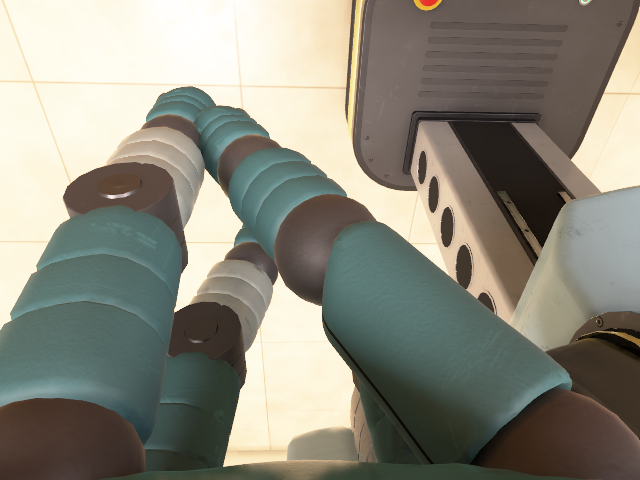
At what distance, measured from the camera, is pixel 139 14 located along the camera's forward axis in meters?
0.899

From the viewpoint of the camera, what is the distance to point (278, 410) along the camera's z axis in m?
1.839

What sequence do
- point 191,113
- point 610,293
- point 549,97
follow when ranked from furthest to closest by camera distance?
1. point 549,97
2. point 610,293
3. point 191,113

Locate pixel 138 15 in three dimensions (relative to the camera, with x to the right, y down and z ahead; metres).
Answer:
(-0.367, -0.454, 0.900)

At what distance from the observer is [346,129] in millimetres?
1068

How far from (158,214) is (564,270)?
0.251 m

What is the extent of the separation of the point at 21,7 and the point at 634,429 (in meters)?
1.143

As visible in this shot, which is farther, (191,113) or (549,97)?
(549,97)

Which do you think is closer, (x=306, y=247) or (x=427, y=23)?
(x=306, y=247)

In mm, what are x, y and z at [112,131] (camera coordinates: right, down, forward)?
(-491, -257, 1054)

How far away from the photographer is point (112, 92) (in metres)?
0.996

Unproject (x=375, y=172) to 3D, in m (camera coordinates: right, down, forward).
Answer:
(0.108, -0.131, 0.863)

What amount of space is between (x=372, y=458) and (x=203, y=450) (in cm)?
10.6

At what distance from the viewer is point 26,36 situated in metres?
0.918

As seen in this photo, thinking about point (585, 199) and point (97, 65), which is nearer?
point (585, 199)

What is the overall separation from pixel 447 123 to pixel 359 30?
0.708ft

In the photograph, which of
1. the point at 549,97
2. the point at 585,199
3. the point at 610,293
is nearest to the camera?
the point at 610,293

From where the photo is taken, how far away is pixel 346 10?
90.6cm

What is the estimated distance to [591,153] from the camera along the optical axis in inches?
44.46

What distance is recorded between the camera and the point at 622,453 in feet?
0.138

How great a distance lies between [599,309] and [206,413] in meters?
0.223

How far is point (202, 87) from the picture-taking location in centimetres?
99.5

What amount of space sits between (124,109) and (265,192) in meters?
1.079
